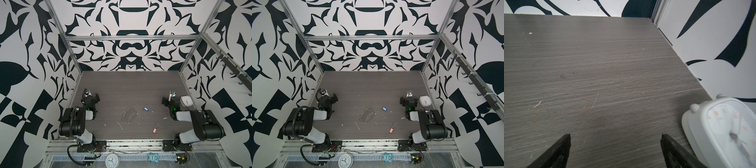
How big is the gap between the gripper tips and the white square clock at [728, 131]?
14.6 cm

